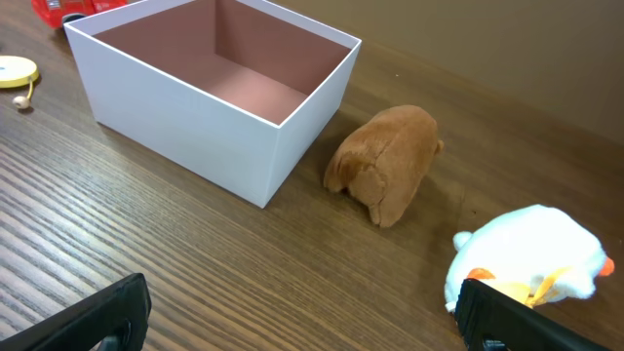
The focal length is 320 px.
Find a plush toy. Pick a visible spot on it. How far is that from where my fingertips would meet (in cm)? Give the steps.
Where the fingertips would meet: pixel (308, 290), depth ≈ 9.5 cm
Plush toy: pixel (380, 162), depth ≈ 25.3 cm
Forward = object depth - fingertip depth = 25.3 - 9.5 = 15.8 cm
Right of the fingertips ≈ 5.7 cm
Down from the fingertips ≈ -4.4 cm
Straight-line distance = √(forward² + right² + down²) = √(15.8² + 5.7² + (-4.4)²) = 17.4 cm
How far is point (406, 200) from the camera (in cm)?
27.8
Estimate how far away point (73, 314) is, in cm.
6.6
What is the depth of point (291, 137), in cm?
25.0
